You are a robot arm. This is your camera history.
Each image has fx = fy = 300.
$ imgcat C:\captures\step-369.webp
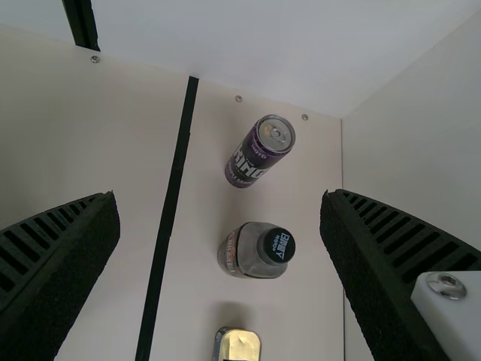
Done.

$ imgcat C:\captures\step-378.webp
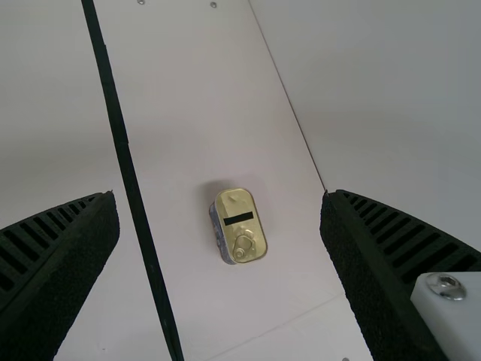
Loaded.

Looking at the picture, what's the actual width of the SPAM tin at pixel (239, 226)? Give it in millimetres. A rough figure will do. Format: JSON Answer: {"estimate_mm": 63}
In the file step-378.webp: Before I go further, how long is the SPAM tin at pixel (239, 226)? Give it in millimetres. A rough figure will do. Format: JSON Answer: {"estimate_mm": 100}
